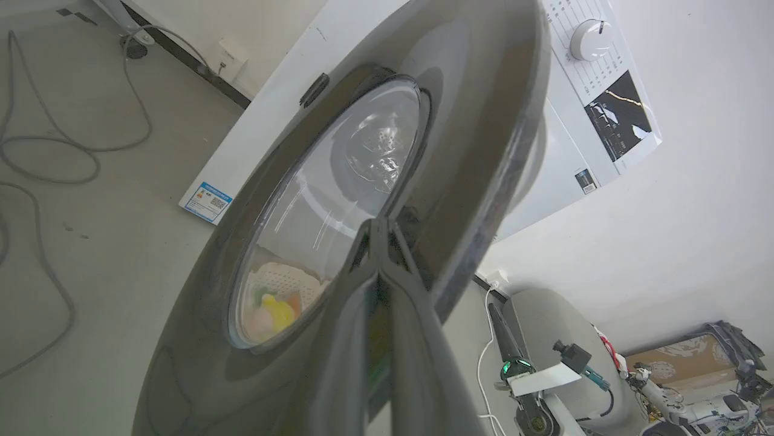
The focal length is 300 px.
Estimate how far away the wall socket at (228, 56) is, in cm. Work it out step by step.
True span ≈ 11.7 cm
Endpoints: (216, 74), (236, 46)
Span in the image = √((236 − 216)² + (74 − 46)²) = 34 px
Distance = focal length × true span / span in the image = 300 × 11.7 / 34 = 103.2 cm
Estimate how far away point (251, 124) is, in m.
0.532
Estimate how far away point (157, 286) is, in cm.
56.7
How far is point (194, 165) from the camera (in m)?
0.747
